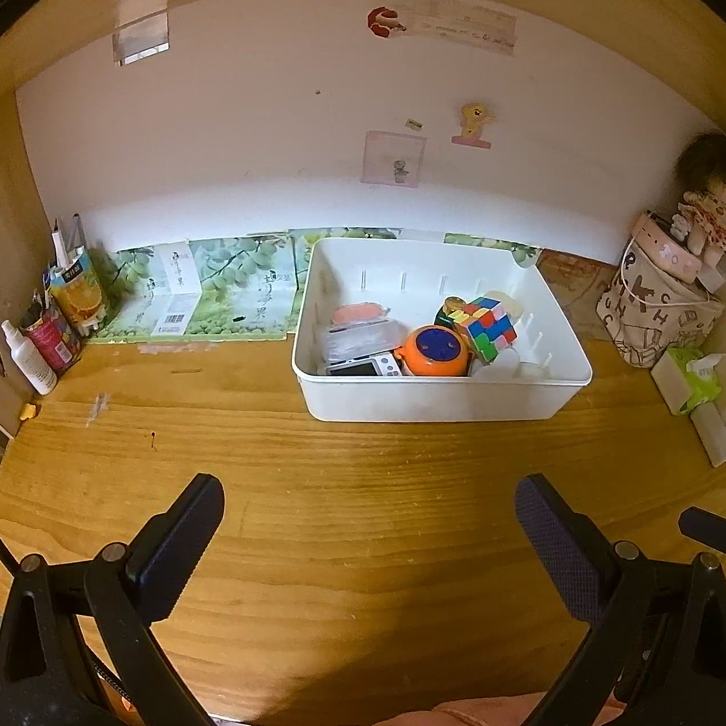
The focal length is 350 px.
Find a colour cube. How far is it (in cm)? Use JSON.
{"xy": [483, 321], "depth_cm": 38.0}
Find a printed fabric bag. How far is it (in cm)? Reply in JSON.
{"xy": [646, 308], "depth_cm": 38.9}
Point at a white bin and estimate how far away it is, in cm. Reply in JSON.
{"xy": [410, 277], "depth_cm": 49.5}
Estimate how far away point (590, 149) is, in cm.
31.9
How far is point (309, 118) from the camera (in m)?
0.32
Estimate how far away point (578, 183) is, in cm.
36.3
